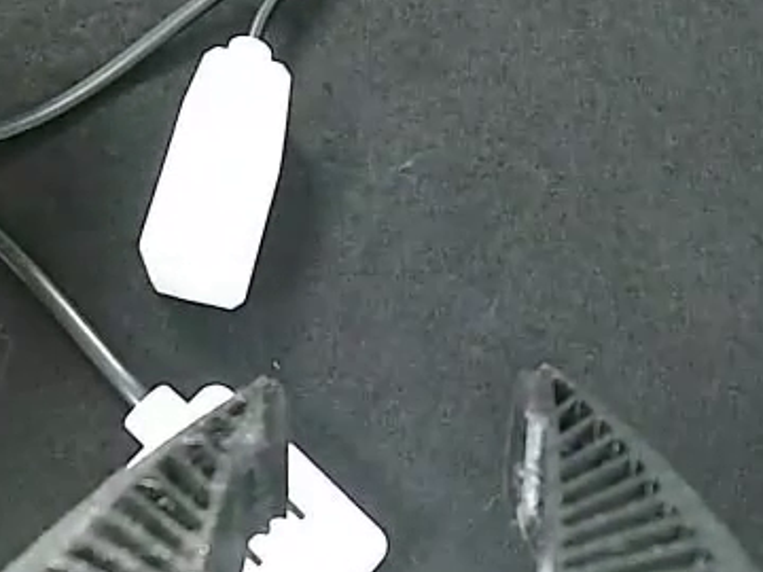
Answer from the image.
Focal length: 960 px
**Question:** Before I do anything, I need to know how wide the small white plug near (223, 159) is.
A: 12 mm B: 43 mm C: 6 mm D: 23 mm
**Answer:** D: 23 mm

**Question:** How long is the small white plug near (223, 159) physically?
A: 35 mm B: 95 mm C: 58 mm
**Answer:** C: 58 mm

